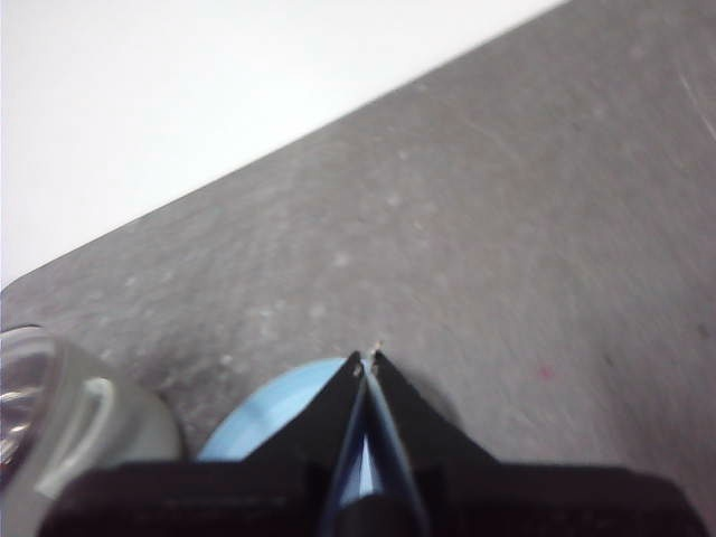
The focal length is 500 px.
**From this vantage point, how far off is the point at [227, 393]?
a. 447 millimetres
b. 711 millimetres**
a

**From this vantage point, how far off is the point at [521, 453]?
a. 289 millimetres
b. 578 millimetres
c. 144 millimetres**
a

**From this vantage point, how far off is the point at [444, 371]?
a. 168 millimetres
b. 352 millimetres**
b

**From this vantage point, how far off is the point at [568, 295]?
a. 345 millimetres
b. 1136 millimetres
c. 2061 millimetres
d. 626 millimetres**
a

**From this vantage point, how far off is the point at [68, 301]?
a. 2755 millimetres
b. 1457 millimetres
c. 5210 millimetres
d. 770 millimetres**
d

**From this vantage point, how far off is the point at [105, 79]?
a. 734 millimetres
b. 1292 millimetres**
a

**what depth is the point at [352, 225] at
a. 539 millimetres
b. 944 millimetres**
a

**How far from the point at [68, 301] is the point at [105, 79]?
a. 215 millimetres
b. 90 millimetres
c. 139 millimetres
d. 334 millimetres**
d

